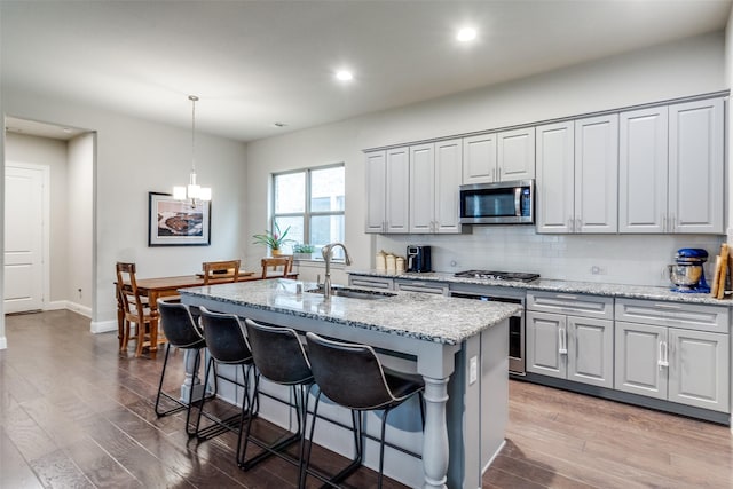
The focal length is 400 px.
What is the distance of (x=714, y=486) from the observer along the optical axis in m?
2.12

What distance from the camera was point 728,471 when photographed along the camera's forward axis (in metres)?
2.26

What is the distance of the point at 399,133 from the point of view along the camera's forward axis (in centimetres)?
510

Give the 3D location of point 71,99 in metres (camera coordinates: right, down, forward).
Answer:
(-3.58, -1.77, 4.87)

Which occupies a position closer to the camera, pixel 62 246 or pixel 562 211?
pixel 562 211

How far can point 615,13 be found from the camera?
2.92m

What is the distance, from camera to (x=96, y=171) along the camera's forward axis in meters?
5.32

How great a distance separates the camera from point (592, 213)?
3535 mm

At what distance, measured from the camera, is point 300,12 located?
2.94m

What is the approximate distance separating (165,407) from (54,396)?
1.00 m

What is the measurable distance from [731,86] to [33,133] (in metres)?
8.78

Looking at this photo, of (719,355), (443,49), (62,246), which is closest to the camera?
(719,355)

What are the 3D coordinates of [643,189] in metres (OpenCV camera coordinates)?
(2.28, -0.45, 3.30)

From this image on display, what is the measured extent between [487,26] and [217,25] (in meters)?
2.11

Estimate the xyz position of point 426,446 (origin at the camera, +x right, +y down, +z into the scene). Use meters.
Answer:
(0.27, 0.92, 1.82)

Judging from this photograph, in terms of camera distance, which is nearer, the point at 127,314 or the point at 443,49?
the point at 443,49

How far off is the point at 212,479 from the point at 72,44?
3656mm

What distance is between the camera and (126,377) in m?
3.72

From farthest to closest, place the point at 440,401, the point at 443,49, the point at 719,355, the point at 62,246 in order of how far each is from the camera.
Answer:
the point at 62,246 → the point at 443,49 → the point at 719,355 → the point at 440,401

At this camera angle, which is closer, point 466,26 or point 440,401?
point 440,401

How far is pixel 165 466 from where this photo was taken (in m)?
2.29

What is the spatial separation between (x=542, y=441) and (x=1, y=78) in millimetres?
6062

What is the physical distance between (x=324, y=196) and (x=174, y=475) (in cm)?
441
